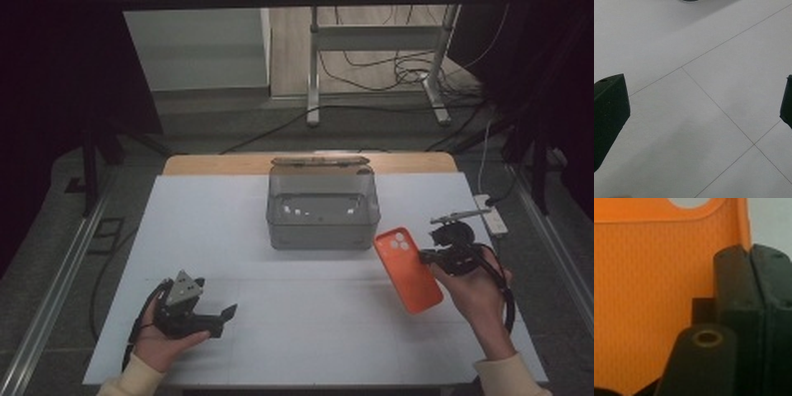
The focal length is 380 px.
Identify whichever of point (631, 272) and point (761, 333) lies farther from the camera.
A. point (631, 272)
B. point (761, 333)
-> A
Identify whichever of point (659, 214) and point (764, 349) lies farther from the camera.
A. point (764, 349)
B. point (659, 214)
-> B
Identify whichever of the case at (605, 267) and point (724, 342) lies farther from the camera.
A. point (724, 342)
B. the case at (605, 267)
-> B
Identify whichever of point (698, 361) and point (615, 321) lies farther from the camera.
A. point (615, 321)
B. point (698, 361)
-> A
Estimate how far point (698, 361) lies from the case at (605, 267) in the physical scene.
A. 45 mm
B. 100 mm
C. 149 mm
D. 67 mm
-> A
